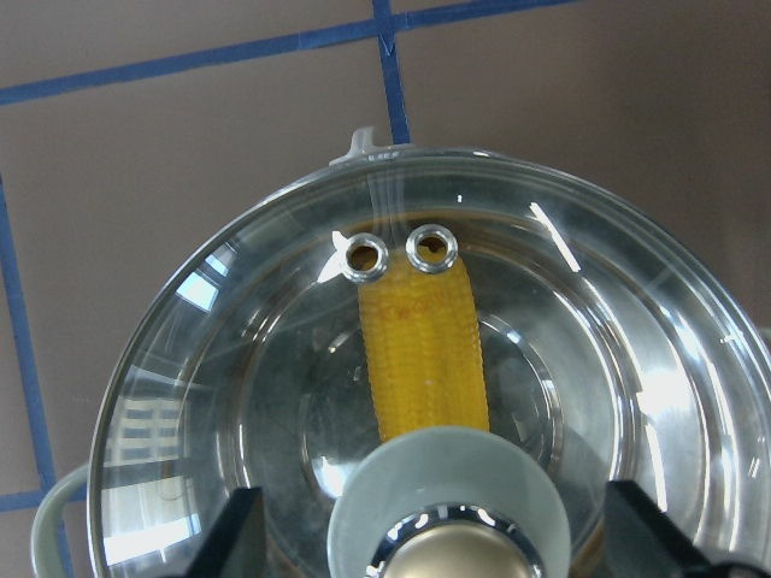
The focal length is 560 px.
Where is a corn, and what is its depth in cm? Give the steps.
Pixel: (418, 316)
Opposite edges: (366, 349), (478, 336)
Apparent span = √((478 − 366)² + (349 − 336)²) = 113 px
True span ≈ 4.9 cm
Distance from the camera = focal length × true span ÷ apparent span = 560 × 4.9 ÷ 113 = 24.3 cm
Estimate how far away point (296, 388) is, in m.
0.280
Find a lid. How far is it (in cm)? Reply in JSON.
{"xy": [628, 370], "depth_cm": 24.3}
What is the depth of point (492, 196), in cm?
20.2
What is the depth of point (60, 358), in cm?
32.8
